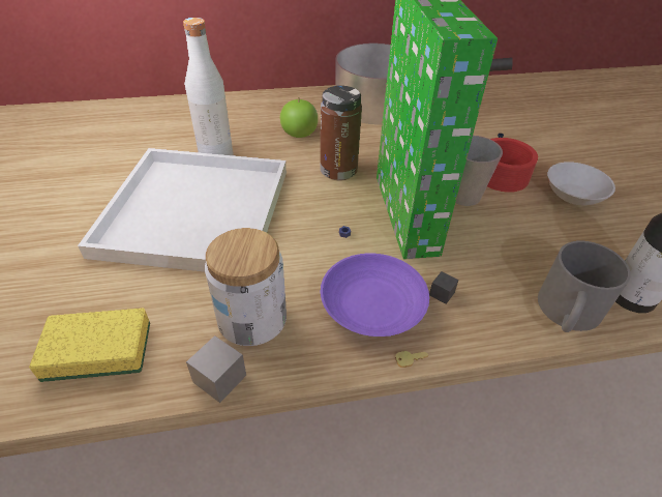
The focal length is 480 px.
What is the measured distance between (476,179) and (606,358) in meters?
0.302

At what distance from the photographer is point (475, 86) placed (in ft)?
1.675

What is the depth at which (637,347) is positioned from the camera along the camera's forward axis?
0.595 meters

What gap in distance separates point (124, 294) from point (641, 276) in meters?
0.654

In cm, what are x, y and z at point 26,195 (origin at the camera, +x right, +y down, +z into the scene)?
(-48.9, -8.5, 77.1)

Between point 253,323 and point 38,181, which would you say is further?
point 38,181

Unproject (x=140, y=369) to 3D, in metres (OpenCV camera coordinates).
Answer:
(-0.216, 0.136, 0.544)

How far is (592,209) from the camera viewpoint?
777 millimetres

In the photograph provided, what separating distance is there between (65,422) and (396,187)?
49.7 centimetres

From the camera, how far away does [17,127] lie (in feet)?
3.003

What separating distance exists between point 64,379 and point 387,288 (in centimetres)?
39.8

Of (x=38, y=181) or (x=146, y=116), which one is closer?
(x=38, y=181)

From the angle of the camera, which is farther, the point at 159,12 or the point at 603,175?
the point at 159,12

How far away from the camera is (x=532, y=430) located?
53.61 inches

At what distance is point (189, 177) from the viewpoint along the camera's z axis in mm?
809

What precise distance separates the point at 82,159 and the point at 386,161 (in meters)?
0.533

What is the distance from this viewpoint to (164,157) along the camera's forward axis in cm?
83.1

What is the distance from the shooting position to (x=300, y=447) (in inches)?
51.61

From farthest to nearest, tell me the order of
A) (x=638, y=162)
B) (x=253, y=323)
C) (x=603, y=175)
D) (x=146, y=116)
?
1. (x=146, y=116)
2. (x=638, y=162)
3. (x=603, y=175)
4. (x=253, y=323)

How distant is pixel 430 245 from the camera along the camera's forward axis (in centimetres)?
67.3

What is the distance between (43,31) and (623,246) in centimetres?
106.6

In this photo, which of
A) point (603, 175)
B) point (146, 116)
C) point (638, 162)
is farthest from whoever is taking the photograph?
point (146, 116)

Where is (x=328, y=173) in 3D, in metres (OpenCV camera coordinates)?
(-0.004, -0.126, 0.807)
